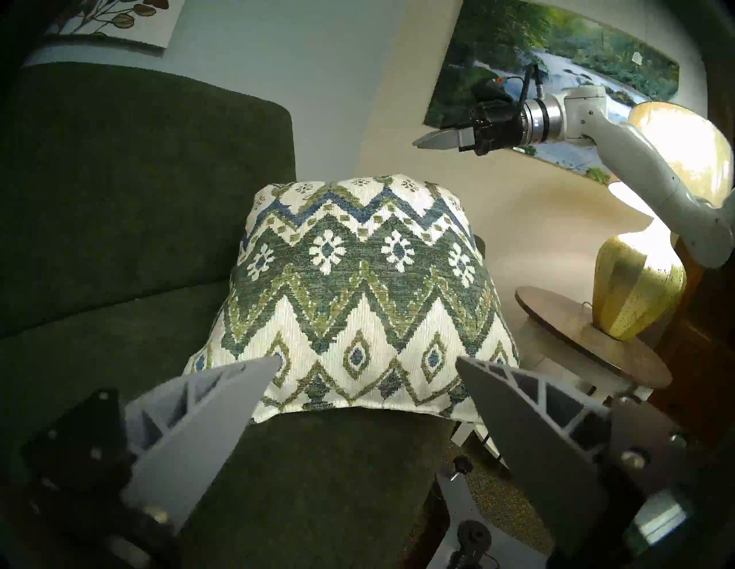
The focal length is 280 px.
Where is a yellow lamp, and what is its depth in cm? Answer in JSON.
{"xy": [639, 271], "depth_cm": 69.2}
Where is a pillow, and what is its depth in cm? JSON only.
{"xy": [361, 281], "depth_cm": 30.3}
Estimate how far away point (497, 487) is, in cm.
93.5
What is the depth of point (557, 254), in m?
1.287
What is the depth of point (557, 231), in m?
1.268
